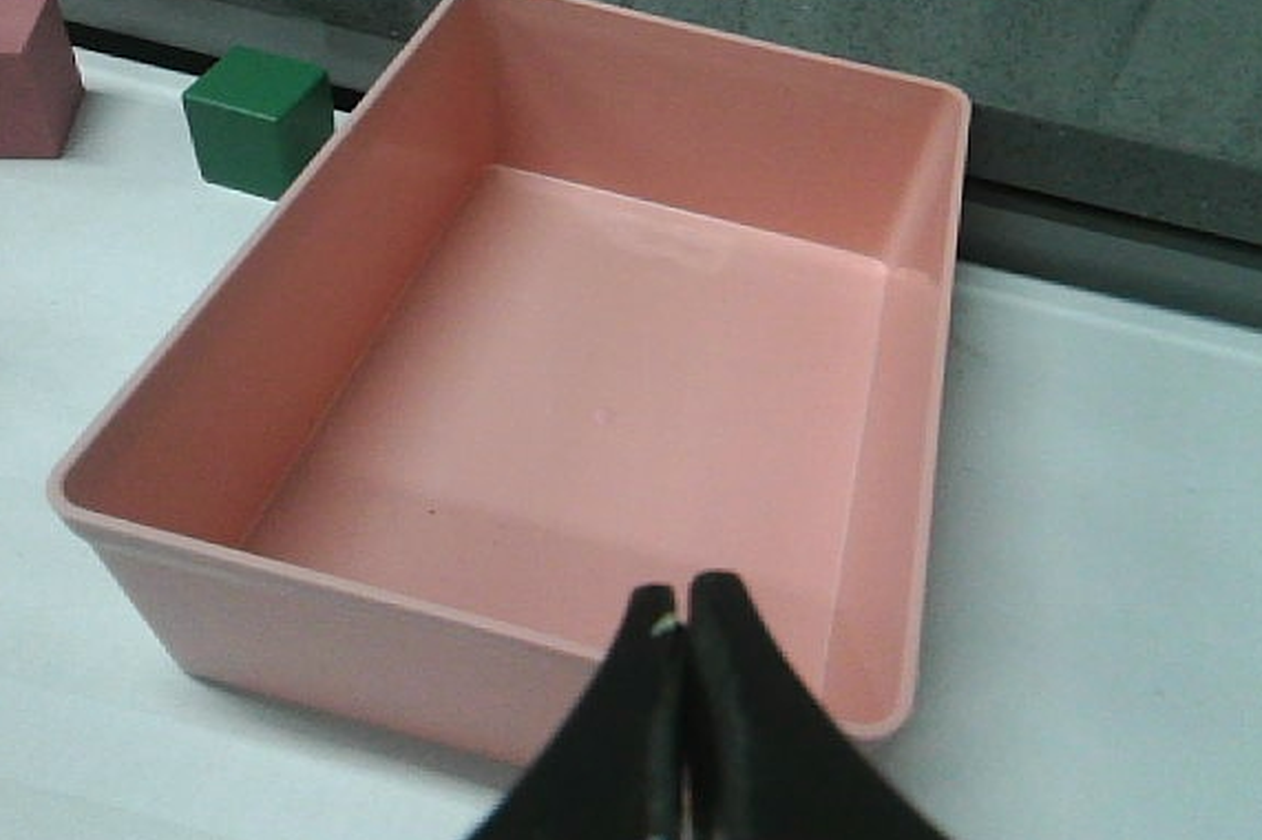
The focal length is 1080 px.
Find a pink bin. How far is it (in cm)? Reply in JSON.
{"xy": [586, 326], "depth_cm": 48.7}
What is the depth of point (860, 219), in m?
0.534
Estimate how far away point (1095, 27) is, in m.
0.550
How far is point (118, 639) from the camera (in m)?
0.361
